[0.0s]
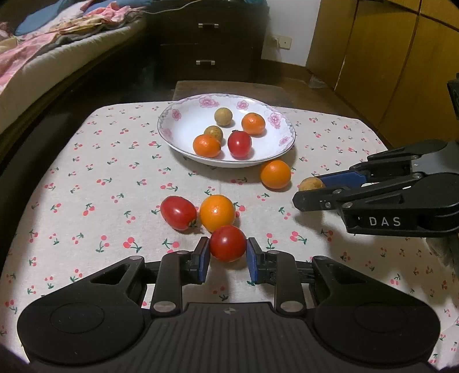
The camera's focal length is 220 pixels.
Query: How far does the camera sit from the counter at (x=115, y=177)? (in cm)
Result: 22.8cm
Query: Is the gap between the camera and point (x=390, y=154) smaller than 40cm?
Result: yes
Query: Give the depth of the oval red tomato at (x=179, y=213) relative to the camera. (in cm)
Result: 18.2cm
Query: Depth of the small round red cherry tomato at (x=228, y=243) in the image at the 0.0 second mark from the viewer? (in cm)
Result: 14.7cm
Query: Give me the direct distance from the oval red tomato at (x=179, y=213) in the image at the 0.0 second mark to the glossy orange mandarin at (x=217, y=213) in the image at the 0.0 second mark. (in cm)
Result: 3.3cm
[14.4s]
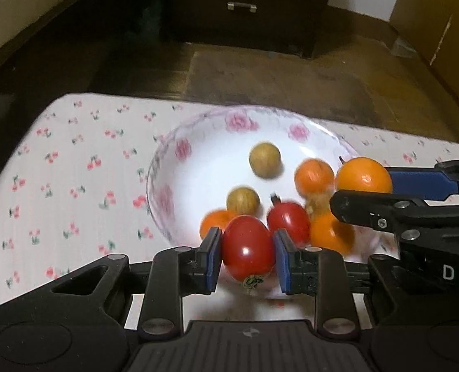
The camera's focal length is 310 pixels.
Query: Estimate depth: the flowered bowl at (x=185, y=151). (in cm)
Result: 25.9cm
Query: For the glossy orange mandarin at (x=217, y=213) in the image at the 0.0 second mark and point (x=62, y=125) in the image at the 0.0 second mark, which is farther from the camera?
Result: point (x=62, y=125) in the image at the 0.0 second mark
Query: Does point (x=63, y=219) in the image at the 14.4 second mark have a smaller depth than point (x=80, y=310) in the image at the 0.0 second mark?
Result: no
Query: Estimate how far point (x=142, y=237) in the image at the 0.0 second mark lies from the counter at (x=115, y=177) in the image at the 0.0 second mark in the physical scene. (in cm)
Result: 9.0cm
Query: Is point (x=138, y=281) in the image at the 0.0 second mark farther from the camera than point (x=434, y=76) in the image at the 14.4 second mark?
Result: no
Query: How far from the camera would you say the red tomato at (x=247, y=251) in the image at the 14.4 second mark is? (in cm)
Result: 14.3cm
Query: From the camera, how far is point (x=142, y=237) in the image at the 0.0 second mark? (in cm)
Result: 18.4cm
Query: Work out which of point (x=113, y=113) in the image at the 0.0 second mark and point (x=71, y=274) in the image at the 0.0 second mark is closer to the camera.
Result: point (x=71, y=274) in the image at the 0.0 second mark
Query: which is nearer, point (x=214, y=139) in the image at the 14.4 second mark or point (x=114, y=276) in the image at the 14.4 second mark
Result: point (x=114, y=276) in the image at the 14.4 second mark
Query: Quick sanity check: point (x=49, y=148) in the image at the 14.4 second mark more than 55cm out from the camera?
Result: no
